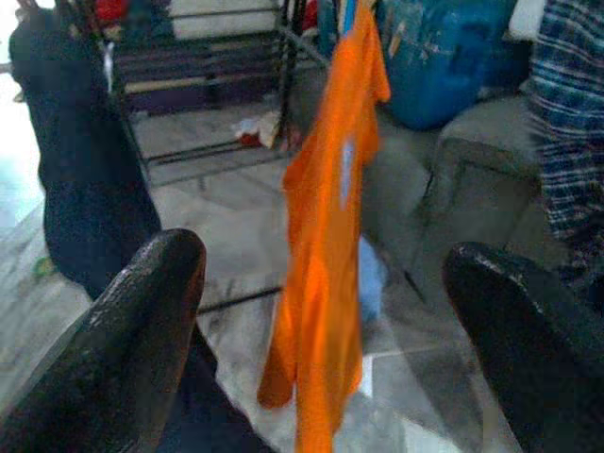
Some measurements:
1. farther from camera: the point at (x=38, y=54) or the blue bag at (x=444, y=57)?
the blue bag at (x=444, y=57)
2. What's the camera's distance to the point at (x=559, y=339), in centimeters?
approximately 6.3 centimeters
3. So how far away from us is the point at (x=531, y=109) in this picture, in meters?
approximately 0.359 meters
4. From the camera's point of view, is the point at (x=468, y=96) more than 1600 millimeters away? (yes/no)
no
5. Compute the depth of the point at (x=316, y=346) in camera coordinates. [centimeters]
approximately 34.8 centimeters
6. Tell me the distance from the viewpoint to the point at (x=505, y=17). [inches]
approximately 28.4 inches
